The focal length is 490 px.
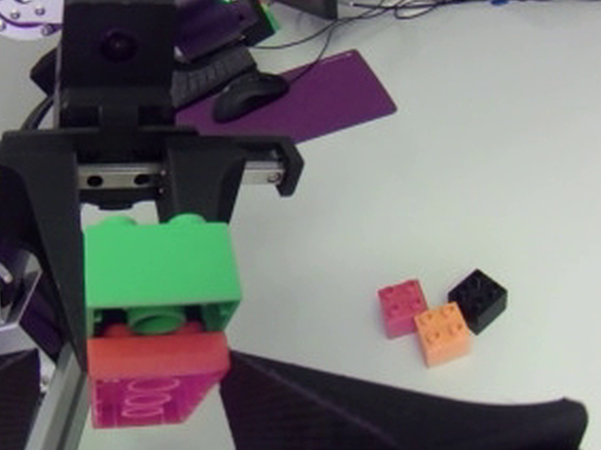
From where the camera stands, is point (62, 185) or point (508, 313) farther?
point (508, 313)

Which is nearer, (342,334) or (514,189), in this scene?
(342,334)

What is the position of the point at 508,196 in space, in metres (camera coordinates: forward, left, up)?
(0.401, -0.188, 0.025)

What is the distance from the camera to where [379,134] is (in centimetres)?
54.2

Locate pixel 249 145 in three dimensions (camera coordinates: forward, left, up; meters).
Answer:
(0.212, 0.022, 0.035)

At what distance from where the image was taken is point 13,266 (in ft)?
1.034

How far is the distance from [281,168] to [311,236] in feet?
0.747

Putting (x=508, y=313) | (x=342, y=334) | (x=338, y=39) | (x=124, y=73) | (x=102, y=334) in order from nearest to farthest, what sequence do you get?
(x=102, y=334) < (x=124, y=73) < (x=508, y=313) < (x=342, y=334) < (x=338, y=39)

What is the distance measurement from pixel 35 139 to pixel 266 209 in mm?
340

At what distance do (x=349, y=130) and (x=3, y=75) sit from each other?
1737 millimetres

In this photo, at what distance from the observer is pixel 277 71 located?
0.802 meters

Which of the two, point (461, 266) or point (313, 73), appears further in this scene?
point (313, 73)

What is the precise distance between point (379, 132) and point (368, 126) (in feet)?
0.078

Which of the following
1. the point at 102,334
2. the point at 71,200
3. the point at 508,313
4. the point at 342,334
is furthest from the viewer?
the point at 342,334

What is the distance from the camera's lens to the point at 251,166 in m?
0.211

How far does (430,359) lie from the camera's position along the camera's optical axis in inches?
11.72

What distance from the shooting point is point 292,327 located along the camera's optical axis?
364 mm

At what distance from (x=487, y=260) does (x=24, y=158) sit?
325mm

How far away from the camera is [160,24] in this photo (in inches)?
6.47

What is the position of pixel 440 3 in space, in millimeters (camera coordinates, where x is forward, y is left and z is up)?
(808, -287, 395)

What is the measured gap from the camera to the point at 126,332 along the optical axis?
0.097 meters

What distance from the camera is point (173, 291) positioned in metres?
0.092

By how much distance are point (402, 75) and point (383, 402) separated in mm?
620
